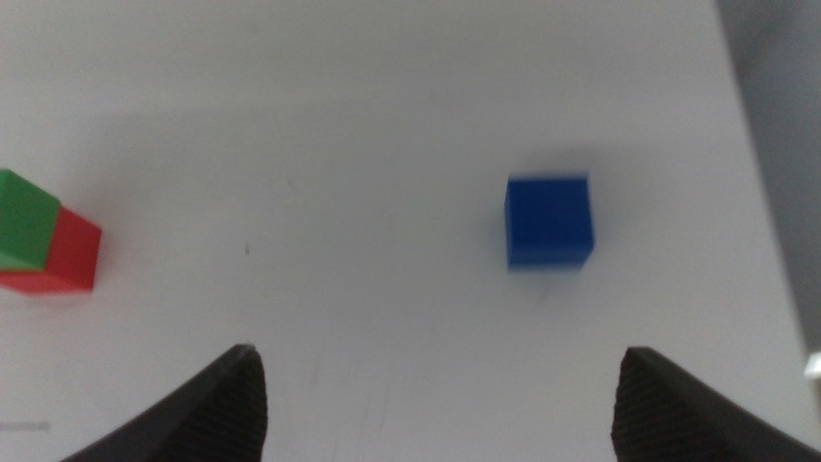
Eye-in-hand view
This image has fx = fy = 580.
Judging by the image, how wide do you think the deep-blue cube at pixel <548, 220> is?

about 0.052 m

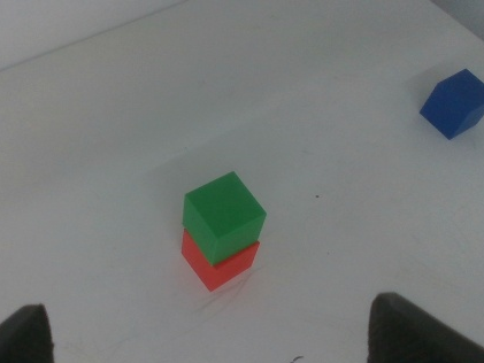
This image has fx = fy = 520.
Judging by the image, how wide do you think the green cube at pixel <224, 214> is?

about 0.063 m

